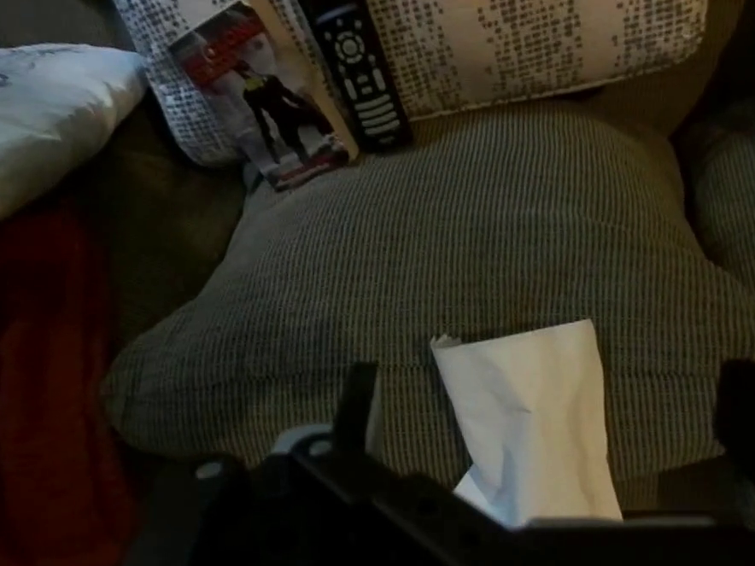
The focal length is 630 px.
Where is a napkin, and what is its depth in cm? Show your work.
Position in the image: (528, 410)
Opposite edges: (462, 436), (604, 419)
Size in the image = sqrt((604 - 462)^2 + (436 - 419)^2) = 143 px
Real size ≈ 10.8 cm
Distance from the camera = focal length * real size / size in the image = 630 * 10.8 / 143 = 47.6 cm
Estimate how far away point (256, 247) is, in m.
0.588
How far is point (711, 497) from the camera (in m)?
0.598
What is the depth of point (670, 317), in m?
0.467
